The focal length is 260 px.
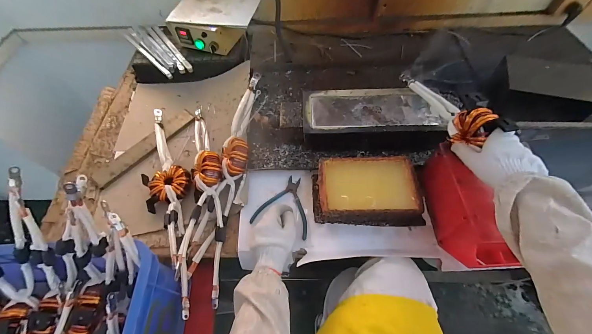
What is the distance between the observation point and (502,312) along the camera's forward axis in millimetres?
1189

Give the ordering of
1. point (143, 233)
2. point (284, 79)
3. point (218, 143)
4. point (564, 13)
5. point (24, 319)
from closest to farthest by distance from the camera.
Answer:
point (24, 319) → point (143, 233) → point (218, 143) → point (284, 79) → point (564, 13)

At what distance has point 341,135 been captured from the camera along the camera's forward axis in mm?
652

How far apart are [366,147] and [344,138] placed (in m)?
0.064

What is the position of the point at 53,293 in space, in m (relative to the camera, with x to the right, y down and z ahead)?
(-0.438, 0.228, 0.465)

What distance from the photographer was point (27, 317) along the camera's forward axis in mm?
431

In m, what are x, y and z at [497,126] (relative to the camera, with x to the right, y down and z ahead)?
(0.327, -0.065, 0.417)

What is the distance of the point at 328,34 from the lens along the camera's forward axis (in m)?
0.989

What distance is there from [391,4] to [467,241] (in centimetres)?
86.1

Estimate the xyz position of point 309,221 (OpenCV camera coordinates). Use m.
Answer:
(0.030, 0.120, 0.567)

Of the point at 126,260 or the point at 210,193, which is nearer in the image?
the point at 126,260

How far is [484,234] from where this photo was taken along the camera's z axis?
42.8 centimetres

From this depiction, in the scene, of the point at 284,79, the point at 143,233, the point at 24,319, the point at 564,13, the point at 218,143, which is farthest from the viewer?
the point at 564,13

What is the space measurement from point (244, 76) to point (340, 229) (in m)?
0.525

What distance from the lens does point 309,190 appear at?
24.02 inches

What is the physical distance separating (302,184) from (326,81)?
370 millimetres

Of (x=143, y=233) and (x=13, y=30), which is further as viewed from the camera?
(x=13, y=30)

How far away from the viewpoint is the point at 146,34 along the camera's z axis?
0.902 metres

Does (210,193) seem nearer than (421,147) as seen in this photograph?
Yes

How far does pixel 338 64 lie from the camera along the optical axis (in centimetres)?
85.7

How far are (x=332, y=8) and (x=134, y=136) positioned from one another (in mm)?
798

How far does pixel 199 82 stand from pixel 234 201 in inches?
18.69

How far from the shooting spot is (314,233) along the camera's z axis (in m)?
0.552
